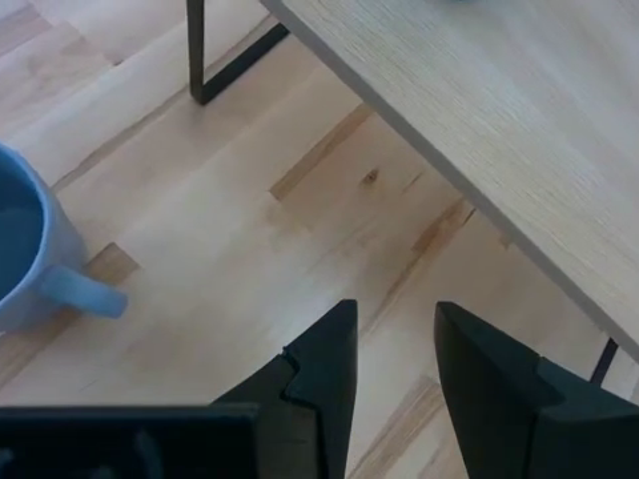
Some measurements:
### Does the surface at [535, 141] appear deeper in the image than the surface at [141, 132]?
no

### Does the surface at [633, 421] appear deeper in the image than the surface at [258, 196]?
no

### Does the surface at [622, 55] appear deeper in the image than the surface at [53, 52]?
no

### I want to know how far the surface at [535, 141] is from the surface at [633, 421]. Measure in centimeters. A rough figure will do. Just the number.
20

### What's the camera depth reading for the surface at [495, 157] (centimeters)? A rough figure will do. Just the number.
20

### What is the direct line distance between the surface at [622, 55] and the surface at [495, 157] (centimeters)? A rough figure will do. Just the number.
13

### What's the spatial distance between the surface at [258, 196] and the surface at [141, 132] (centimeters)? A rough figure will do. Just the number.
9

